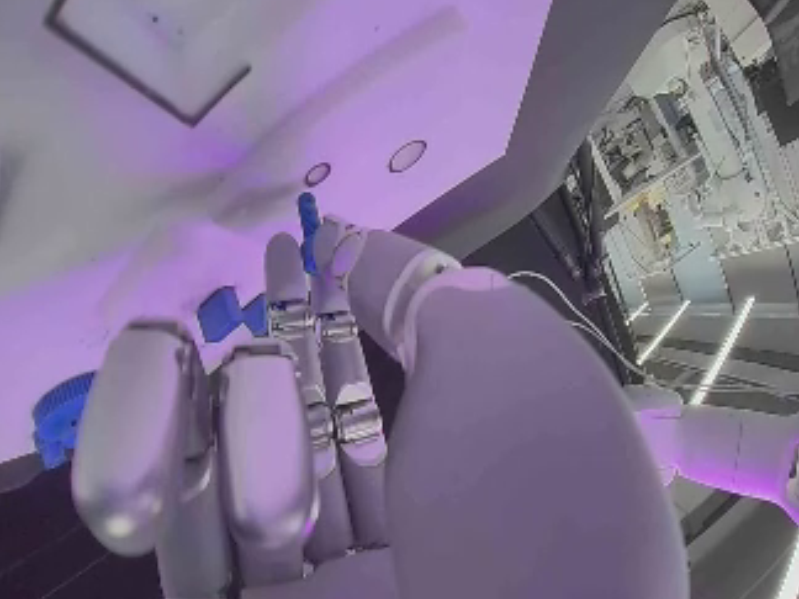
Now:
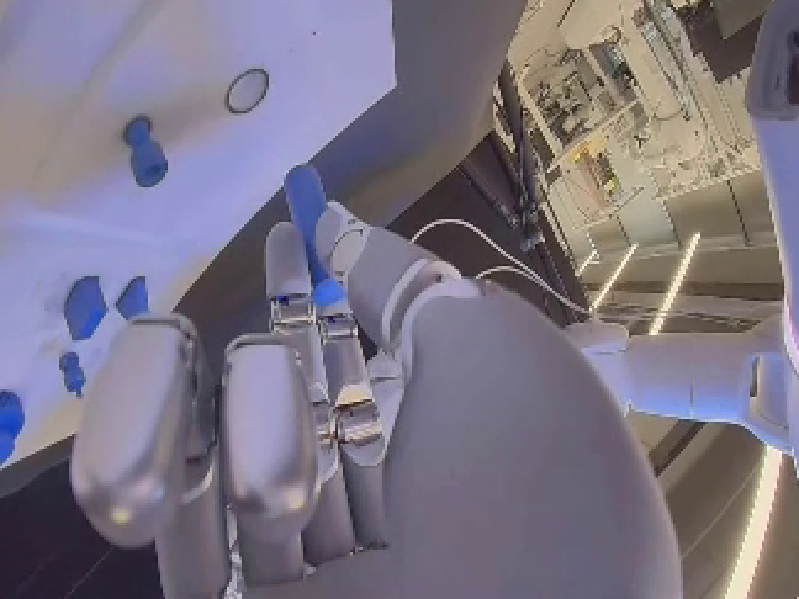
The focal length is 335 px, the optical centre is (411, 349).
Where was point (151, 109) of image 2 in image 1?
[333, 159]
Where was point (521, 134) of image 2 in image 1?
[591, 185]
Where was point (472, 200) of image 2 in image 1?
[540, 251]
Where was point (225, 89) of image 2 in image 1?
[391, 154]
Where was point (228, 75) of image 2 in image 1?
[396, 144]
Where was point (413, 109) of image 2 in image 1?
[511, 170]
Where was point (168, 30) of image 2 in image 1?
[369, 102]
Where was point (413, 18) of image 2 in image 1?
[534, 102]
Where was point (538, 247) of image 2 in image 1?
[599, 301]
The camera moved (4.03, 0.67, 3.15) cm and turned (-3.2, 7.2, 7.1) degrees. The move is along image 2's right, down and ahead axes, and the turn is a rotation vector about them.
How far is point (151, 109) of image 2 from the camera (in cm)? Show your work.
Same point in image 1: (333, 159)
Lens distortion: too large to triangulate
Estimated depth ≈ 9.1 cm
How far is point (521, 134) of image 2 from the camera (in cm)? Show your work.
Same point in image 1: (591, 185)
Lens distortion: too large to triangulate
Estimated depth ≈ 58.1 cm
